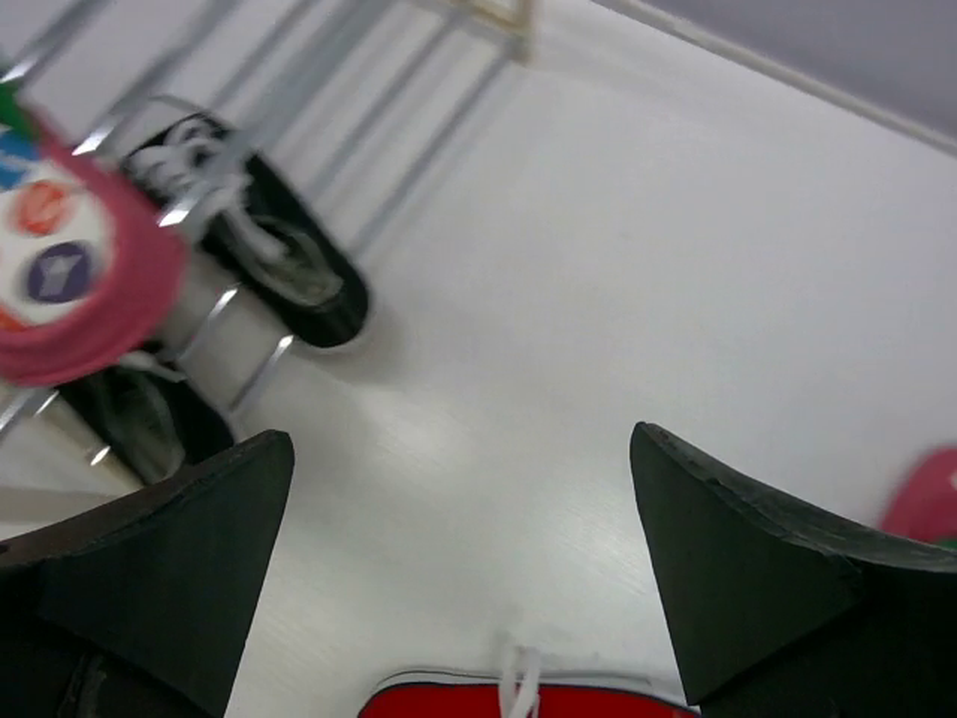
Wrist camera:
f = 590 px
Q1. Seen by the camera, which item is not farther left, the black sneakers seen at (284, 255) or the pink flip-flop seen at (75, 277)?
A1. The black sneakers

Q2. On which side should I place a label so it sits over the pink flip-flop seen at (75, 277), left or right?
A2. Left

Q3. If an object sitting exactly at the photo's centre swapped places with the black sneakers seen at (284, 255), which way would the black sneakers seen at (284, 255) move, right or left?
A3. Right

